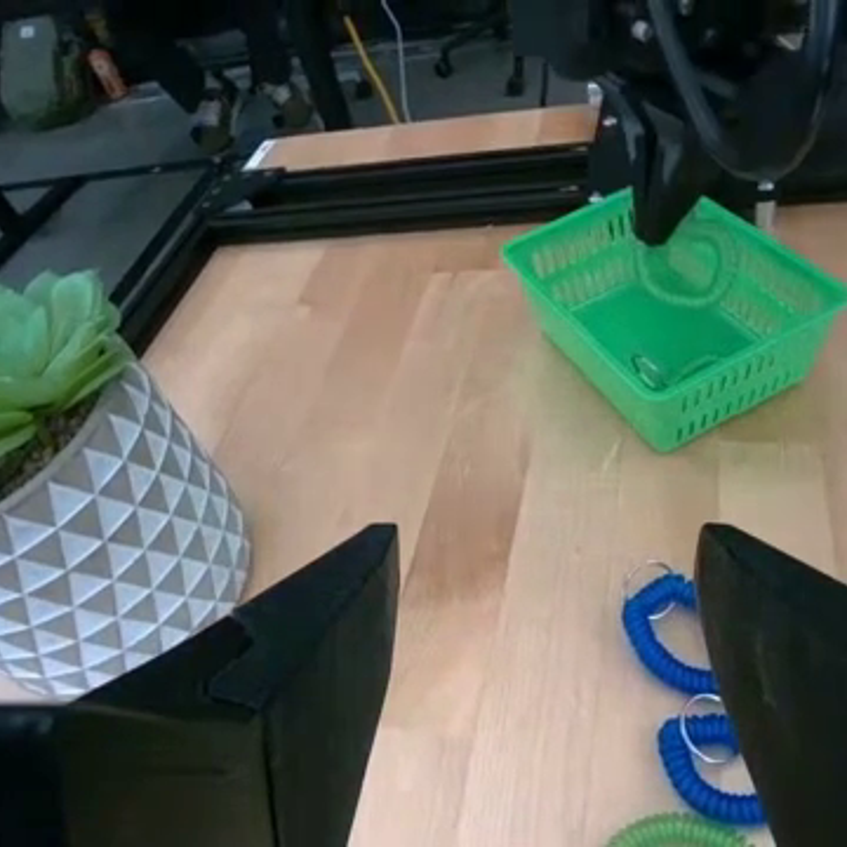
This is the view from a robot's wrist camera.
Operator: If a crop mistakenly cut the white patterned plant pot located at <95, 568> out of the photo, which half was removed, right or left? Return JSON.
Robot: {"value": "left"}
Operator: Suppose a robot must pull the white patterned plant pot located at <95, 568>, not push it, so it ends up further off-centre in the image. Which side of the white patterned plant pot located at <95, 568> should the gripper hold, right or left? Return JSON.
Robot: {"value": "left"}
